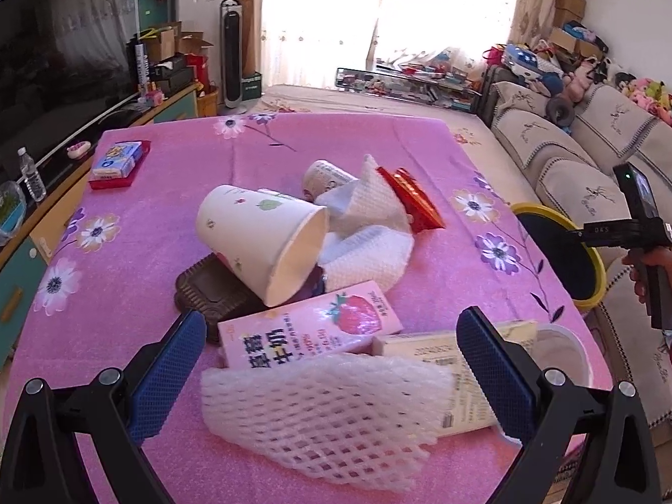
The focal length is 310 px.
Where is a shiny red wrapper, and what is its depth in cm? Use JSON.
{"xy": [408, 197], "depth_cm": 27.6}
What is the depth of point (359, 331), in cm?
19.6
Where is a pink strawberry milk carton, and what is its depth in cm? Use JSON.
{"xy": [309, 333], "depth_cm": 19.3}
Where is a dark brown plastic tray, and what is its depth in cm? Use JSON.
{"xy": [210, 293], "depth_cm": 21.8}
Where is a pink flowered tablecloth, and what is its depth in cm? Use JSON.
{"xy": [111, 343], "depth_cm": 19.7}
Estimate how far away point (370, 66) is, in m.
2.548
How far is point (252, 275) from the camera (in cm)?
20.5
